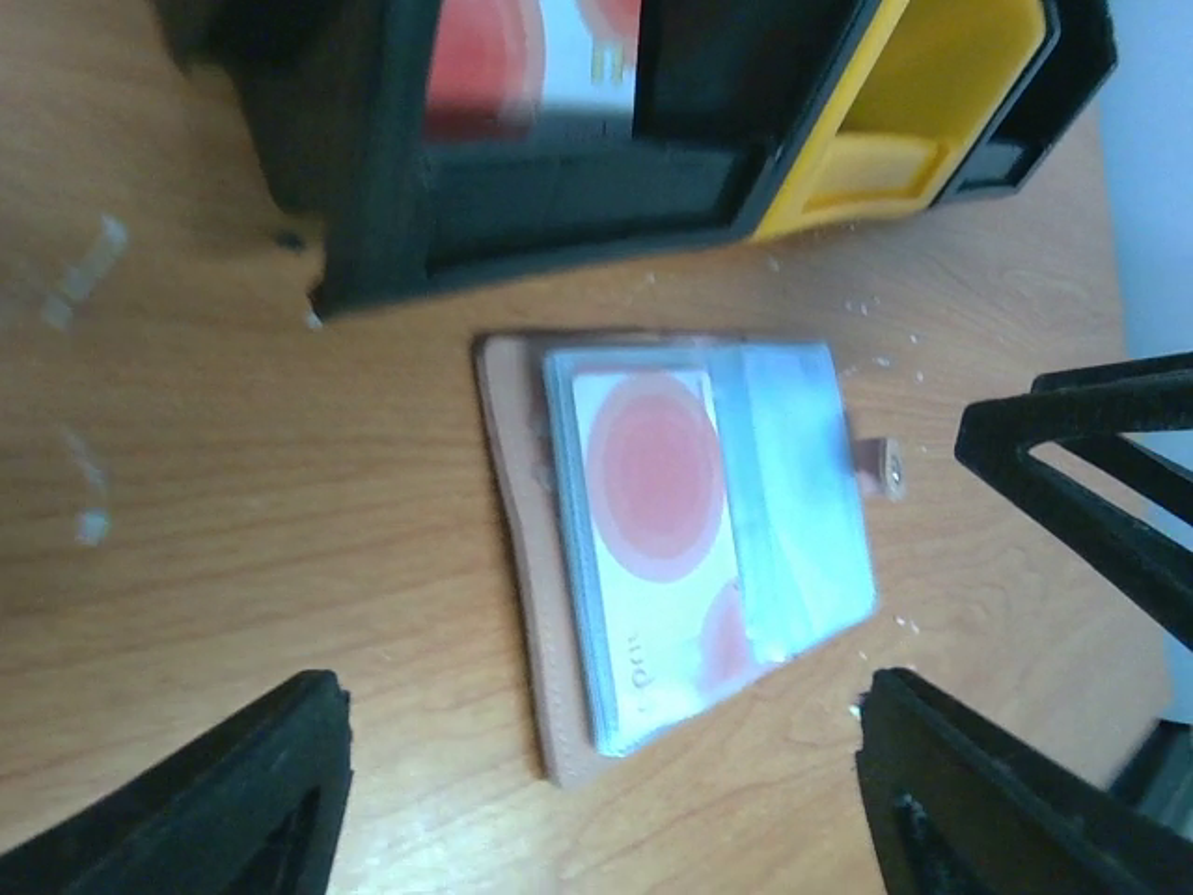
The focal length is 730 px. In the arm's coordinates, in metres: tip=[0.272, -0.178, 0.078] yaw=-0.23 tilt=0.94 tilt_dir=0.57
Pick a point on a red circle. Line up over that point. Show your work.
Red circle: pixel (653, 465)
Where the gripper would land: (368, 673)
Offset right in the image ≈ 0.066 m
Offset up in the image ≈ 0.047 m
Image right, in the arm's axes = (cos(yaw), sin(yaw)) = (cos(-0.23), sin(-0.23)) = (0.974, -0.228)
Image up, in the arm's axes = (-sin(yaw), cos(yaw)) = (0.228, 0.974)
Move = offset right × image right + offset up × image up = 0.066 × (0.974, -0.228) + 0.047 × (0.228, 0.974) = (0.075, 0.031) m
New position = tip + move = (0.272, -0.178) + (0.075, 0.031) = (0.347, -0.147) m
Length of the move = √(0.075² + 0.031²) = 0.081 m
Lined up before the move (within 0.02 m)? 0.081 ≥ 0.02, so no
